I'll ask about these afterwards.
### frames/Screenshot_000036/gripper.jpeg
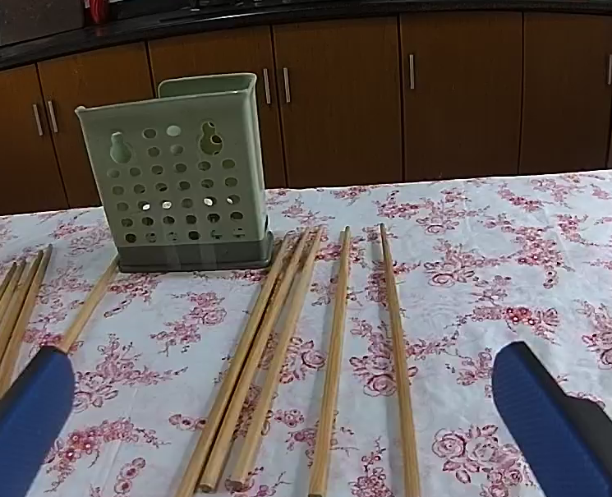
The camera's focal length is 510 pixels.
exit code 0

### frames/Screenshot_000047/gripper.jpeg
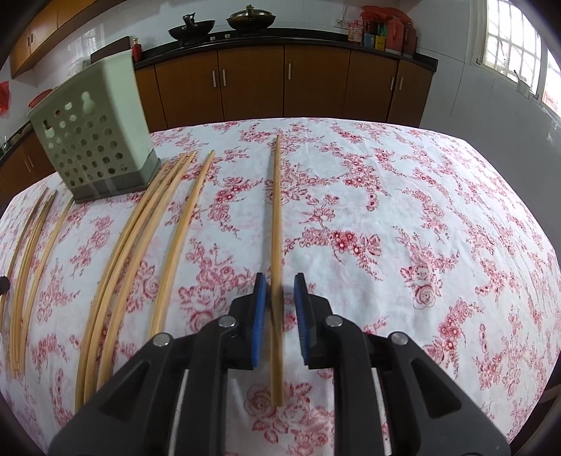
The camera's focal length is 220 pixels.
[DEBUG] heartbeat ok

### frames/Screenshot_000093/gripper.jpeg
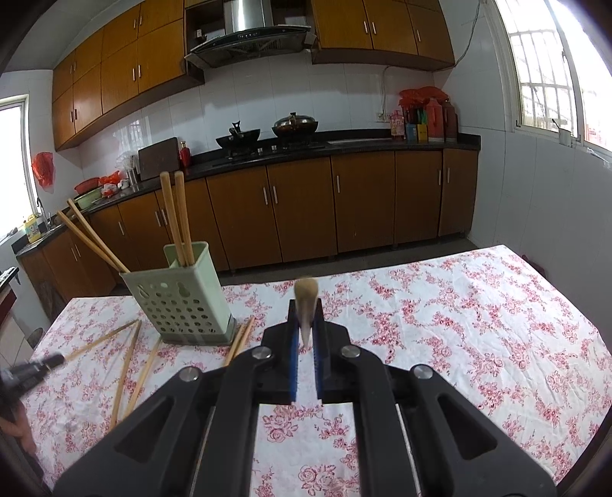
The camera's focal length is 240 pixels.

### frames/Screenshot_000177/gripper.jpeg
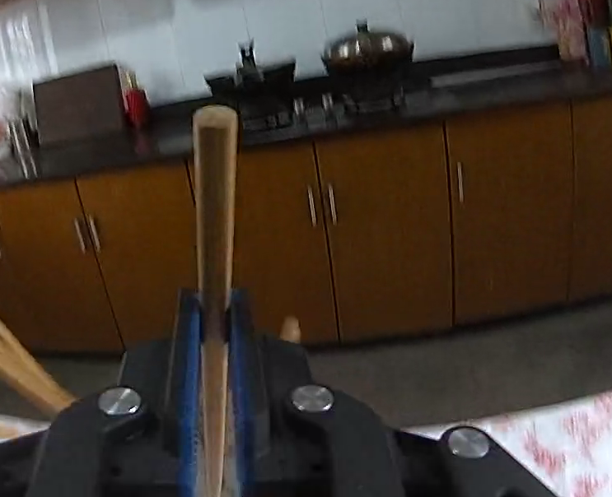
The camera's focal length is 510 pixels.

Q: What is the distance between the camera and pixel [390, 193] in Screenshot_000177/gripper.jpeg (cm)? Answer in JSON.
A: {"estimate_cm": 142.5}
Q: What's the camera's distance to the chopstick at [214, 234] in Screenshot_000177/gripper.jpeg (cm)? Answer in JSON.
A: {"estimate_cm": 10.0}
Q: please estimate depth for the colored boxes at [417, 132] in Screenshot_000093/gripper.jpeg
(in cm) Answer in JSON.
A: {"estimate_cm": 153.2}
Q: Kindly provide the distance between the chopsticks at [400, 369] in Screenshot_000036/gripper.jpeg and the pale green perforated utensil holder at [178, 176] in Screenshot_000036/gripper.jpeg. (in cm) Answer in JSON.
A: {"estimate_cm": 20.6}
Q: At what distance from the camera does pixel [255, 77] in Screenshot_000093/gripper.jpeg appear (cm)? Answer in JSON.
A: {"estimate_cm": 144.3}
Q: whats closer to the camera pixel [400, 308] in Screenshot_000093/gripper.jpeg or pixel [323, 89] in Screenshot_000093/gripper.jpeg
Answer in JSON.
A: {"estimate": "pixel [400, 308] in Screenshot_000093/gripper.jpeg"}
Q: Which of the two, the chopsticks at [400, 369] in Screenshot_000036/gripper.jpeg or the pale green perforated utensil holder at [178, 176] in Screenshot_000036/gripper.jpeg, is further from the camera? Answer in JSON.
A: {"estimate": "pale green perforated utensil holder"}
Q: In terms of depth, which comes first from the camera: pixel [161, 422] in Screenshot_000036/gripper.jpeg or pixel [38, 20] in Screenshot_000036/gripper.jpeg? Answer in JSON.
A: {"estimate": "pixel [161, 422] in Screenshot_000036/gripper.jpeg"}
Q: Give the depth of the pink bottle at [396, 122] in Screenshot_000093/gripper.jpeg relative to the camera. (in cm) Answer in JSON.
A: {"estimate_cm": 159.2}
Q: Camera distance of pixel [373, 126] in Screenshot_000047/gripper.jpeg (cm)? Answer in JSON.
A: {"estimate_cm": 30.4}
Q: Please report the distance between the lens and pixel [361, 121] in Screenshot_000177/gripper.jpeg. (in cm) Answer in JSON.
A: {"estimate_cm": 136.8}
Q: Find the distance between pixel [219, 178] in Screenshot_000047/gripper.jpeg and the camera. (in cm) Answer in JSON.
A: {"estimate_cm": 19.7}
